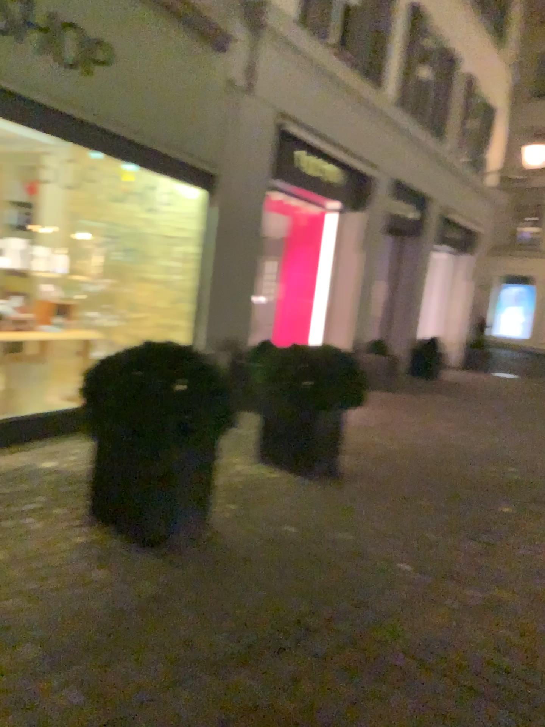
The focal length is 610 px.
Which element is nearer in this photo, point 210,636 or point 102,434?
point 210,636

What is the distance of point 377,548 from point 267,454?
1514mm

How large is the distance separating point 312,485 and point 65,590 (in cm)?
203

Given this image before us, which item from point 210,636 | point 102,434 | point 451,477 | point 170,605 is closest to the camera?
point 210,636

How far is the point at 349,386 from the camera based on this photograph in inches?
174

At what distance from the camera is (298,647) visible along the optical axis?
237cm

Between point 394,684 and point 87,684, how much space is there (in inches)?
42.4

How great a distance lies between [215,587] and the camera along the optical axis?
2734mm

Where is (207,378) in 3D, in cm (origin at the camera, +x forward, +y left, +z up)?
(313, 33, -11)

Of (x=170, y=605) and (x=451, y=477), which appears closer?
(x=170, y=605)

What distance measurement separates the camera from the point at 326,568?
3055 mm

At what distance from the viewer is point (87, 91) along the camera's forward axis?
167 inches

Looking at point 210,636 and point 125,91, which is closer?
point 210,636

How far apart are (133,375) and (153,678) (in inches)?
56.8

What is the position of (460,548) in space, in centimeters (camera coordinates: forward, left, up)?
(352, -109, -111)

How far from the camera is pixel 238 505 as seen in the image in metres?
3.69

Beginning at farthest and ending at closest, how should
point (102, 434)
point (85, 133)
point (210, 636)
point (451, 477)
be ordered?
point (451, 477) → point (85, 133) → point (102, 434) → point (210, 636)

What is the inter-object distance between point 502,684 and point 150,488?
1807 mm

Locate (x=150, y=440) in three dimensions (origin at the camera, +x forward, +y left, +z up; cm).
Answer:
(307, 61, -43)

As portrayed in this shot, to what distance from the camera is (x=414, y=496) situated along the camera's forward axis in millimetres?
4254

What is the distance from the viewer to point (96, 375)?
10.6 feet

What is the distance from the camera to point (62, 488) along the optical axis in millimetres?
3562

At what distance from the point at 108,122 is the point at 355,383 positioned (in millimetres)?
2642
